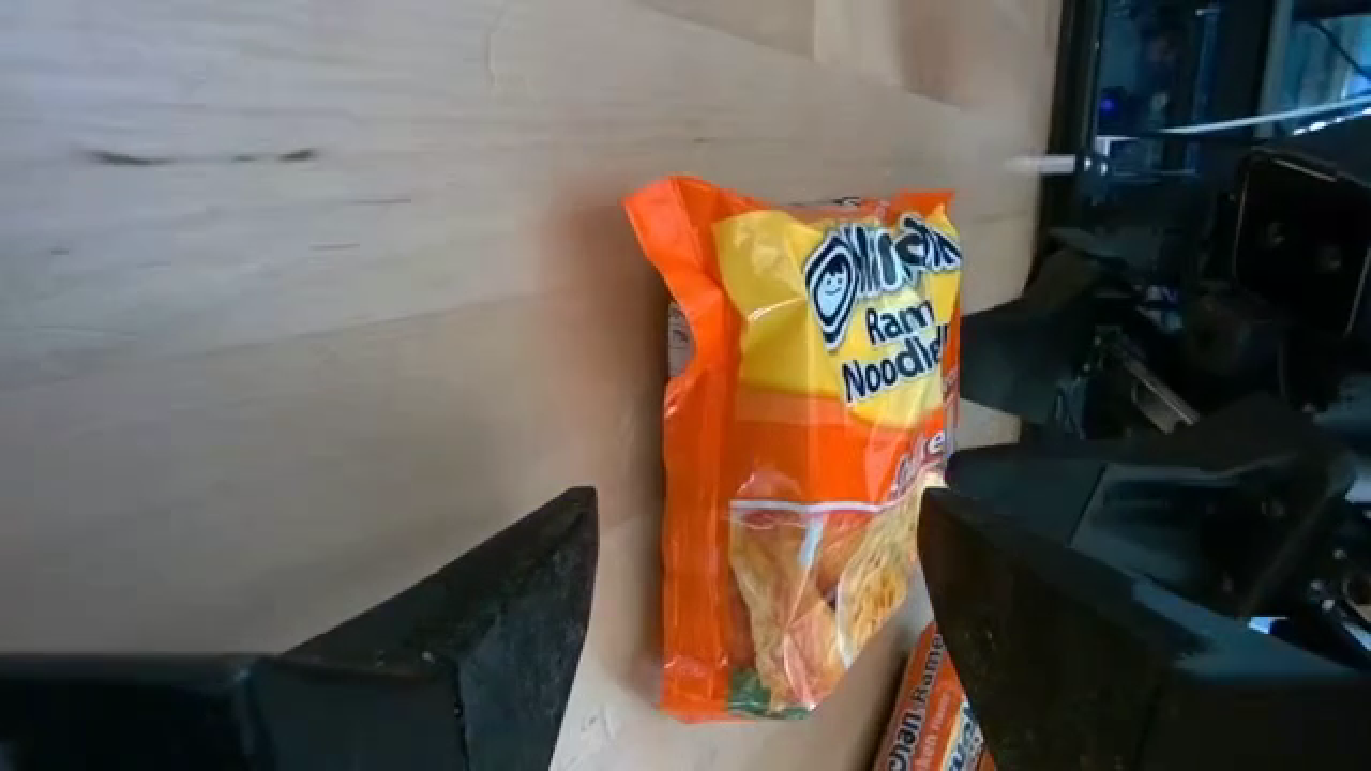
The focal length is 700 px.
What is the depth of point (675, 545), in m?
0.129
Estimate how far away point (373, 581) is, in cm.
9.0
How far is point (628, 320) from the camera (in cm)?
12.4
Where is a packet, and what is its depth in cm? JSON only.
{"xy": [804, 429], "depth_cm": 11.9}
